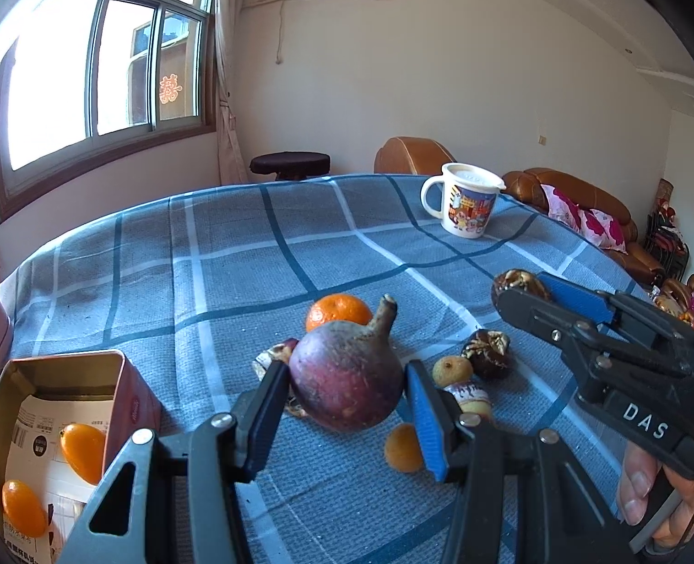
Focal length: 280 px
- If I'm looking through this camera, how far away is the surface at column 249, row 118?
Options: 405 centimetres | 207 centimetres | 54 centimetres | 105 centimetres
- 207 centimetres
- I wonder if the surface at column 529, row 97 is further away from the camera than the surface at column 315, row 425.
Options: No | Yes
- Yes
- Along the viewing direction, how far away is the surface at column 234, row 283?
Options: 8 centimetres | 14 centimetres | 26 centimetres | 4 centimetres
- 26 centimetres
- Distance of the surface at column 475, row 480 from camera < 9 centimetres?
Options: No | Yes
- Yes
